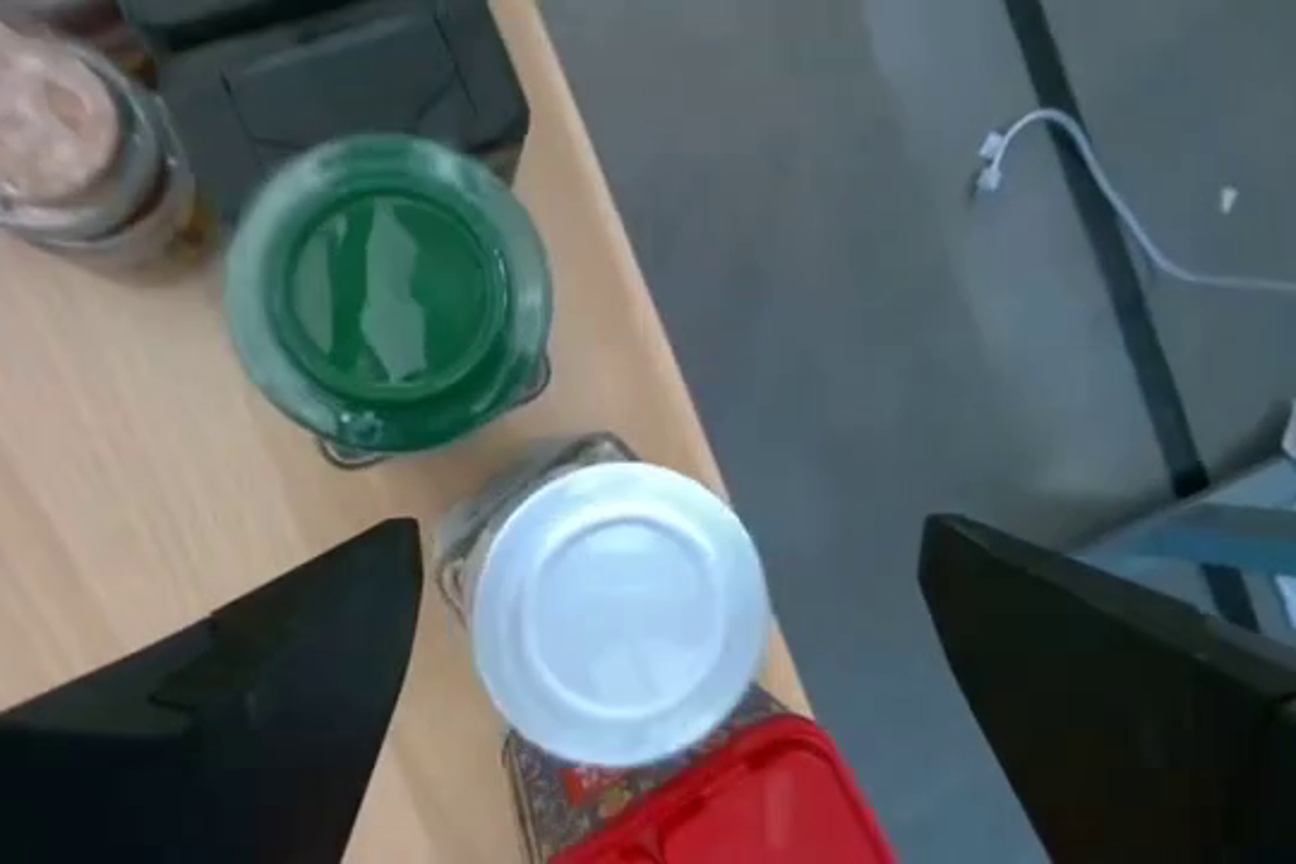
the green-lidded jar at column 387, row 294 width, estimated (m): 0.044
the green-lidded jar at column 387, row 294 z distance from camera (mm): 107
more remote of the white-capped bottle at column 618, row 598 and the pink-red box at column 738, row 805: pink-red box
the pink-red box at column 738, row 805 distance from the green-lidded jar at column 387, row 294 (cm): 11.0
